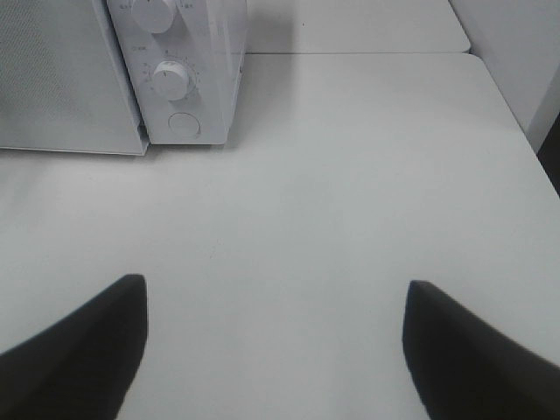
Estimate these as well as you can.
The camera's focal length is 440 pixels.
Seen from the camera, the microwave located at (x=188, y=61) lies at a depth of 44.1 cm.
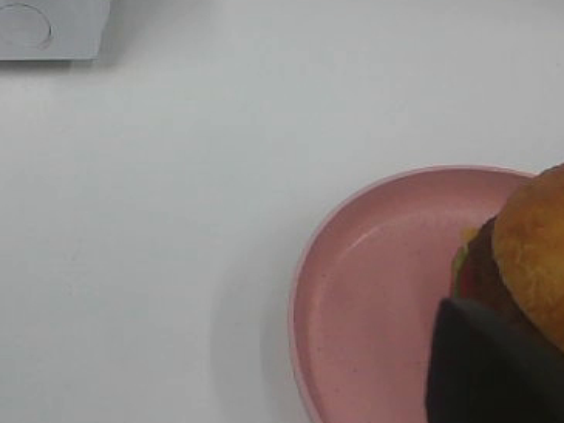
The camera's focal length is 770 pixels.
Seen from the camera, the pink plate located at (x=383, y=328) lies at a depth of 37.9 cm.
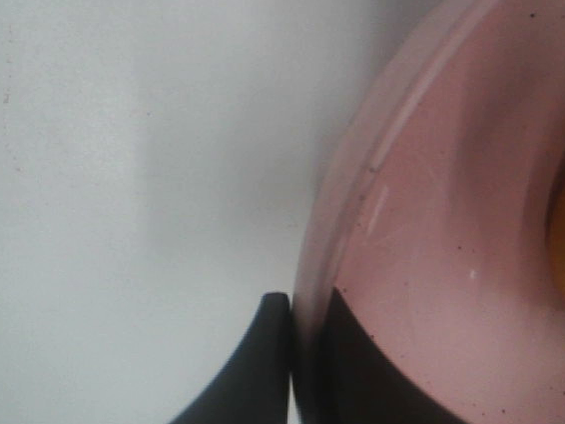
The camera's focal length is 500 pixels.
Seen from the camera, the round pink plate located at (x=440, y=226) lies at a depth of 12.0 cm.
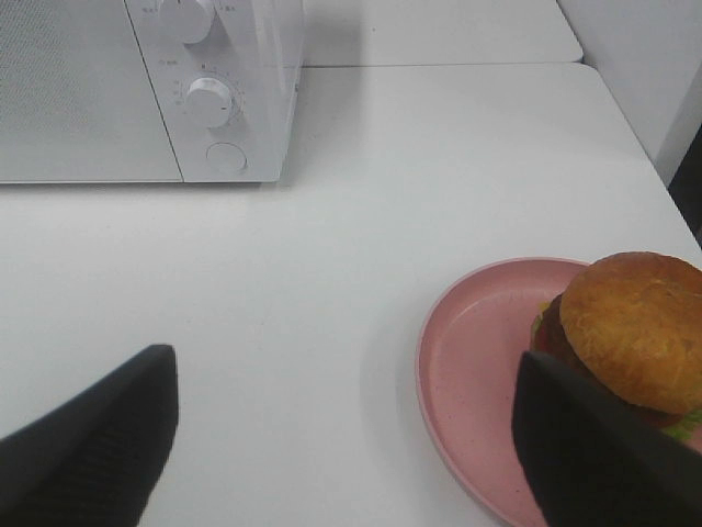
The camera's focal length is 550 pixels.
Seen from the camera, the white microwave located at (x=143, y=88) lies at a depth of 44.8 cm.
